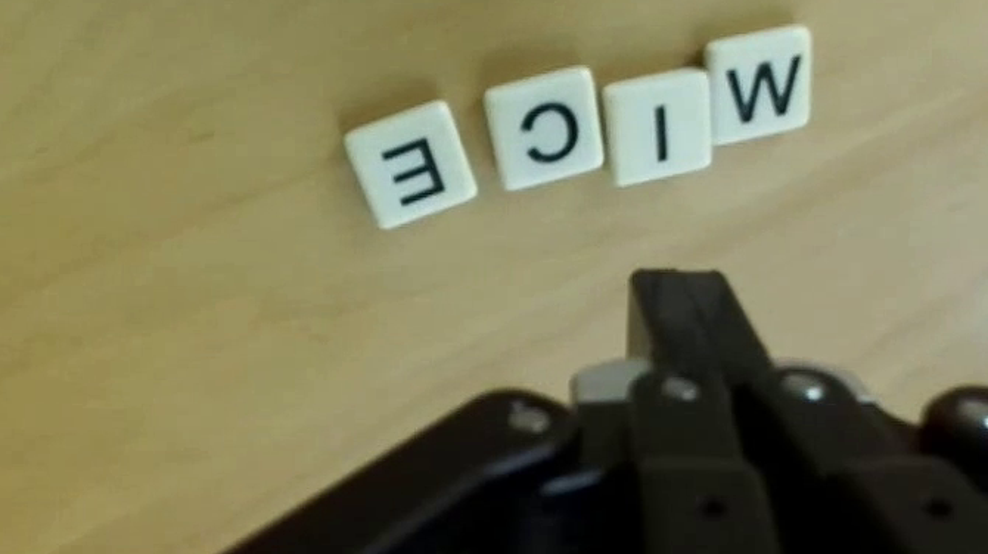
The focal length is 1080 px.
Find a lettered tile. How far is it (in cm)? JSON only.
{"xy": [407, 156], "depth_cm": 18.2}
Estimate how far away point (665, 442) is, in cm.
11.6
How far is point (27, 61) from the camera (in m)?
0.164
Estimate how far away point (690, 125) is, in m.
0.189
